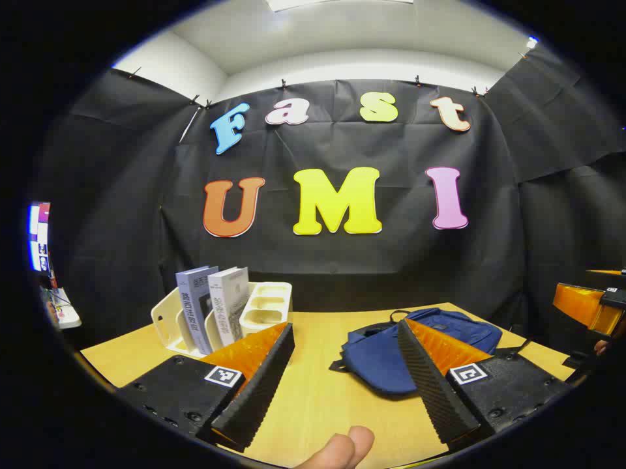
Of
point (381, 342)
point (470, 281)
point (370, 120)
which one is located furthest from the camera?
point (370, 120)

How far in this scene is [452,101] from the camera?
637 millimetres

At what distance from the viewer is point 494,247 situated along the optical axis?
21.30 inches

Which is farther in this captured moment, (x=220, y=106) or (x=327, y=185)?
(x=220, y=106)

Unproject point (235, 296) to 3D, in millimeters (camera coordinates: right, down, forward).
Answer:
(-187, 160, 441)

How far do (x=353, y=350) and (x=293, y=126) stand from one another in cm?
99.5

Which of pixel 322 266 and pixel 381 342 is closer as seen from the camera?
pixel 381 342

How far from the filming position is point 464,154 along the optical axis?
623 mm

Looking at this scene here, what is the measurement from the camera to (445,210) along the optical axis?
662mm

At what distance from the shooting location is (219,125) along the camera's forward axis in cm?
91.8

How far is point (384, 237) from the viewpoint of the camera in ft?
2.431

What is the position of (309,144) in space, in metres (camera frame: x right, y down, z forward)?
(-0.028, -0.439, 0.814)

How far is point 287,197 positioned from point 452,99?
0.996m

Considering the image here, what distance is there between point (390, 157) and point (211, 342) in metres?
0.922

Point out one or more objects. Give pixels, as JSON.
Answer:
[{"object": "bookshelf", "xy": [267, 306]}]

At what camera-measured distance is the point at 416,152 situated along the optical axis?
0.715 m

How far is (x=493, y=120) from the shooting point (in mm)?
529

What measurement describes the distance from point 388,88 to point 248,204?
0.967 metres
